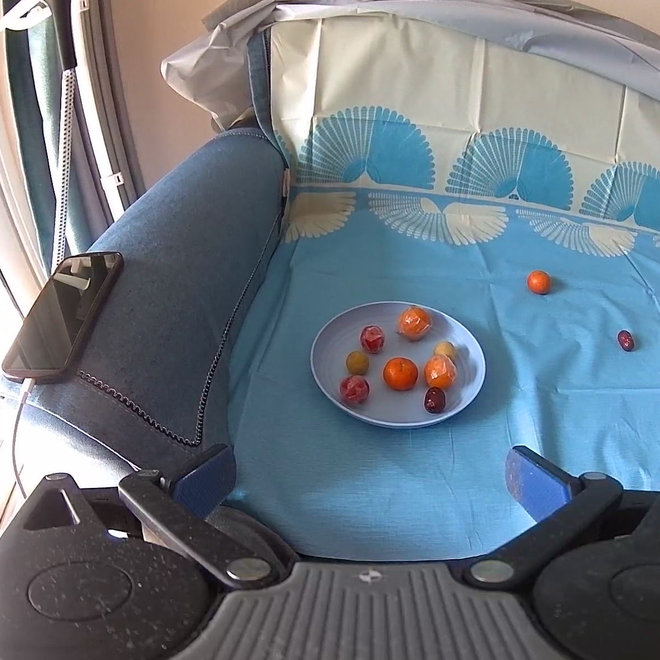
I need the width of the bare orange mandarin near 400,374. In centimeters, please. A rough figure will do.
approx. 4 centimeters
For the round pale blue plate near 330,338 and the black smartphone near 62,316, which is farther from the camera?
the round pale blue plate
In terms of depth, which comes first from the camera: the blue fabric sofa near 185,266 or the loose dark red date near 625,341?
the blue fabric sofa
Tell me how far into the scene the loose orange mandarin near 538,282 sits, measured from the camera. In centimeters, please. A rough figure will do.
approx. 59 centimeters
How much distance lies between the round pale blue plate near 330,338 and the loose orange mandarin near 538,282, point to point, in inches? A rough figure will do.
approx. 13 inches
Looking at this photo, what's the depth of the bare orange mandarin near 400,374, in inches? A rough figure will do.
approx. 18 inches
